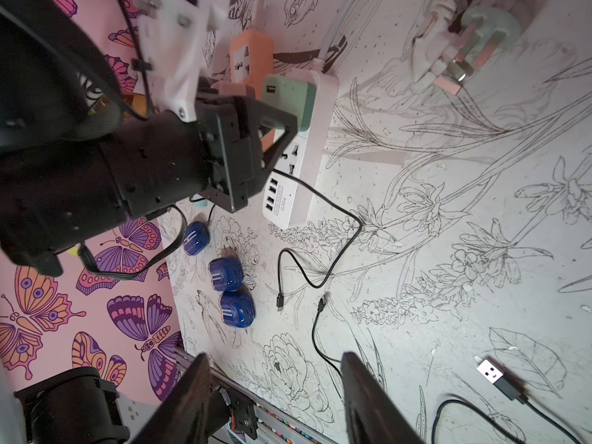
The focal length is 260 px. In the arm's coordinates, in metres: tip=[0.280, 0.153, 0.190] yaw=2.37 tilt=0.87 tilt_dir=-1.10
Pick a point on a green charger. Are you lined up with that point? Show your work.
Green charger: at (289, 94)
Spot straight below the gripper: (440, 255)
Gap right in the picture ≈ -0.114 m
Gap up in the picture ≈ 0.124 m
Picture right, in the arm's axes = (cos(yaw), sin(yaw)) = (cos(2.37), sin(2.37)) = (-0.717, 0.697)
Picture up, in the arm's axes = (-sin(yaw), cos(yaw)) = (-0.697, -0.717)
Move = gap right × picture right + gap up × picture up = -0.114 × (-0.717, 0.697) + 0.124 × (-0.697, -0.717) = (-0.005, -0.168) m
New position = tip + move = (0.280, 0.153) + (-0.005, -0.168) = (0.275, -0.015) m
Length of the move = √((-0.005)² + (-0.168)²) = 0.168 m
Lined up (within 0.02 m)? 0.168 ≥ 0.02, so no
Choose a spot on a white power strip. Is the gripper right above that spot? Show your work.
White power strip: at (287, 197)
Spot straight below the gripper: (440, 255)
Gap right in the picture ≈ -0.148 m
Gap up in the picture ≈ 0.033 m
Picture right, in the arm's axes = (cos(yaw), sin(yaw)) = (cos(2.37), sin(2.37)) = (-0.717, 0.697)
Picture up, in the arm's axes = (-sin(yaw), cos(yaw)) = (-0.697, -0.717)
Move = gap right × picture right + gap up × picture up = -0.148 × (-0.717, 0.697) + 0.033 × (-0.697, -0.717) = (0.083, -0.127) m
New position = tip + move = (0.280, 0.153) + (0.083, -0.127) = (0.363, 0.026) m
Length of the move = √(0.083² + (-0.127)²) = 0.152 m
Lined up (within 0.02 m)? 0.152 ≥ 0.02, so no
